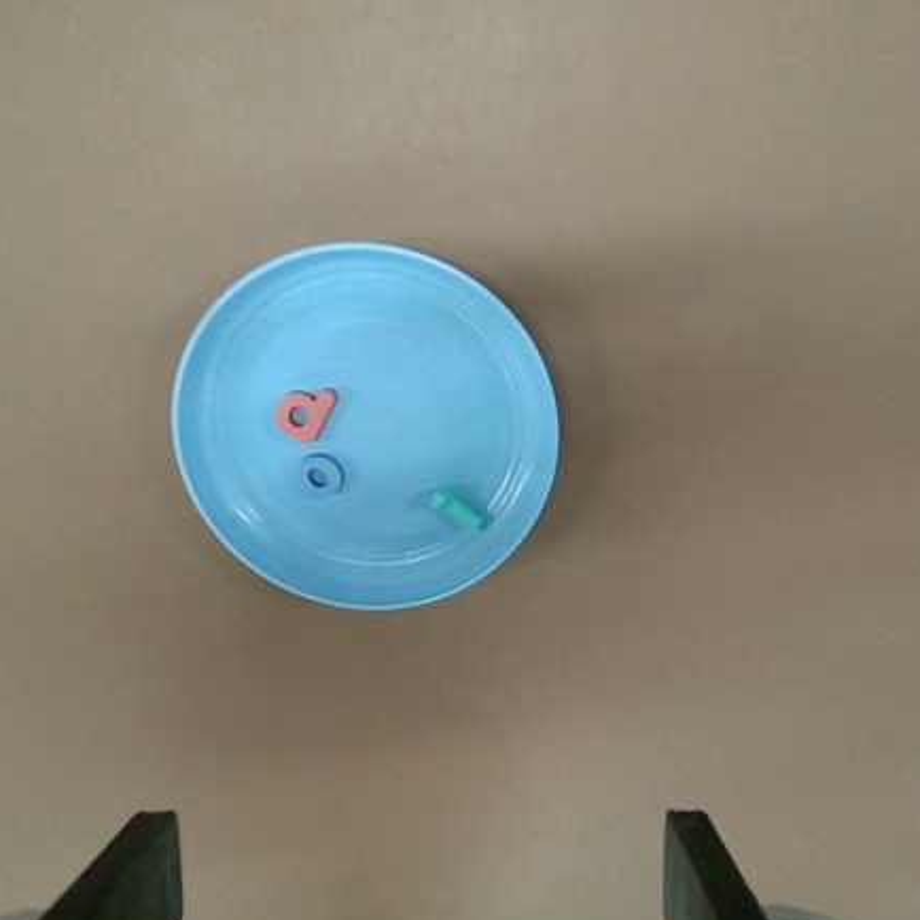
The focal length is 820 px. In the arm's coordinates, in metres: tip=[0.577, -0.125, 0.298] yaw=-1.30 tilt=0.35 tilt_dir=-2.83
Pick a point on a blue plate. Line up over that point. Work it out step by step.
Blue plate: at (444, 418)
Spot straight below the gripper: (447, 398)
Error right in the picture ~ -0.002 m
Error up in the picture ~ -0.011 m
Picture right, in the arm's axes = (cos(yaw), sin(yaw)) = (cos(-1.30), sin(-1.30)) = (0.267, -0.964)
Picture up, in the arm's axes = (-sin(yaw), cos(yaw)) = (0.964, 0.267)
Move = error right * picture right + error up * picture up = -0.002 * (0.267, -0.964) + (-0.011) * (0.964, 0.267) = (-0.011, -0.001) m
Target = tip + move = (0.577, -0.125) + (-0.011, -0.001) = (0.566, -0.126) m
Distance to move = sqrt((-0.011)**2 + (-0.001)**2) = 0.011 m
Lined up already (within 0.02 m)? 0.011 < 0.02, so yes
